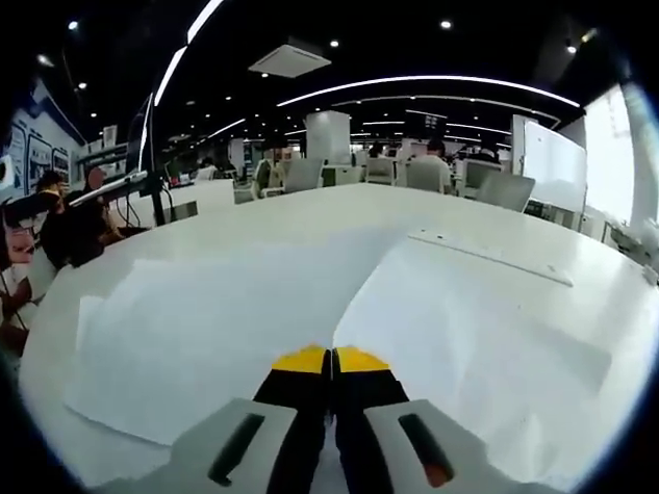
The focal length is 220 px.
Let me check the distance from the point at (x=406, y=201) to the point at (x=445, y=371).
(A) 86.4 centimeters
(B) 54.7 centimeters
B
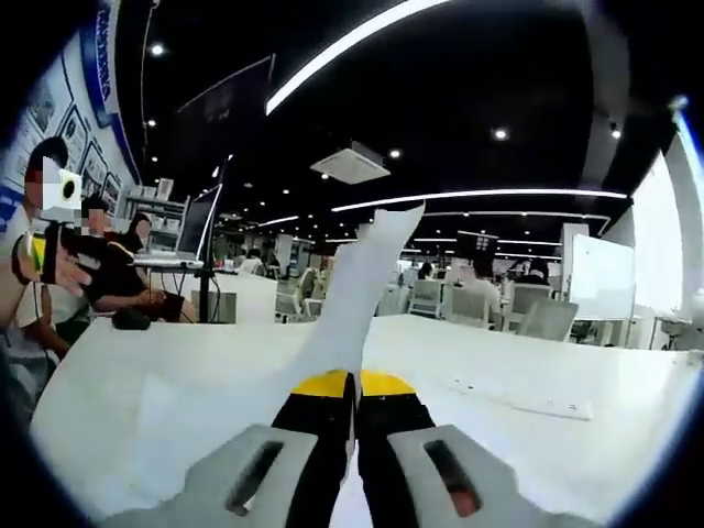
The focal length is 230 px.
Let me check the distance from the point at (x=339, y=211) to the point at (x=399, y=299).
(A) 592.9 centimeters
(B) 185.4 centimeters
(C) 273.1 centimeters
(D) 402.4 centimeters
C
